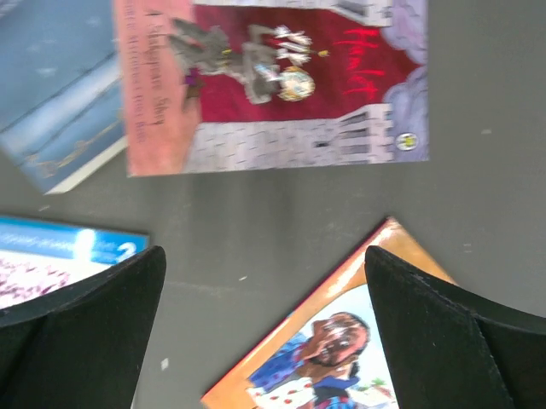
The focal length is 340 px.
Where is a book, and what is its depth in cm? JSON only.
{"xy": [237, 84], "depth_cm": 20.6}
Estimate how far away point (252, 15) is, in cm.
20.4
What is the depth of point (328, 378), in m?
0.254
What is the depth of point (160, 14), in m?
0.196
